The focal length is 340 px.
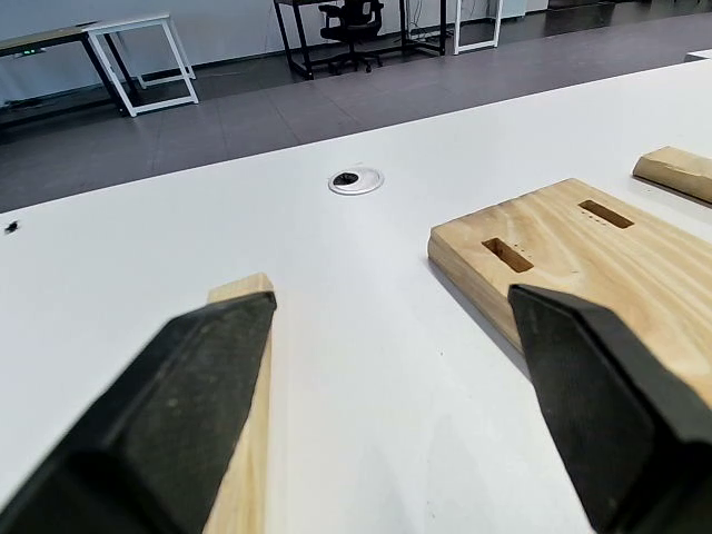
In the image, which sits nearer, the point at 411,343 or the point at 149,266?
the point at 411,343

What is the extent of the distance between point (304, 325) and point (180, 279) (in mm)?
127

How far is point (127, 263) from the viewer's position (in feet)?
0.989

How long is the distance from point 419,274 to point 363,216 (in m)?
0.100

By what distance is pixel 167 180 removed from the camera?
1.326ft

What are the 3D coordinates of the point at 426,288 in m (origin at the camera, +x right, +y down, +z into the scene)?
(0.044, 0.003, 0.248)

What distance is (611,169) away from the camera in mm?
348

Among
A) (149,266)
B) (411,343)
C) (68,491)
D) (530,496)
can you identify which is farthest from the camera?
(149,266)

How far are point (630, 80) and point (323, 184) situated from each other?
52.4cm

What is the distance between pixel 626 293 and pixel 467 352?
92 mm

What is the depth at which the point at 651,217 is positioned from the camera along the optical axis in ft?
0.762

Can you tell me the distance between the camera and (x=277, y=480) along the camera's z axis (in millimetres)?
162

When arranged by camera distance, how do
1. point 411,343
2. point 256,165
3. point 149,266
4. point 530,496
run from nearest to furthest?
1. point 530,496
2. point 411,343
3. point 149,266
4. point 256,165

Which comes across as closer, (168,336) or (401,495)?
(168,336)

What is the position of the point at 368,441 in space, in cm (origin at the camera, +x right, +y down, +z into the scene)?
(0.1, 8.0, 17.1)

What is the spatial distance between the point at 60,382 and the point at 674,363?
34.7cm

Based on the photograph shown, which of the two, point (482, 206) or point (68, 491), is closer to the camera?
point (68, 491)

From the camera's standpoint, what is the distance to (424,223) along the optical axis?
31.2 cm

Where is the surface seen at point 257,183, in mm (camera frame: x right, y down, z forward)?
(-125, -116, 385)

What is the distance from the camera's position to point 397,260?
0.274 m

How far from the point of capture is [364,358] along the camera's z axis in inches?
8.16

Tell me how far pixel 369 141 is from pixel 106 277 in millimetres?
328

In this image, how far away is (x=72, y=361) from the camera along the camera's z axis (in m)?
0.228
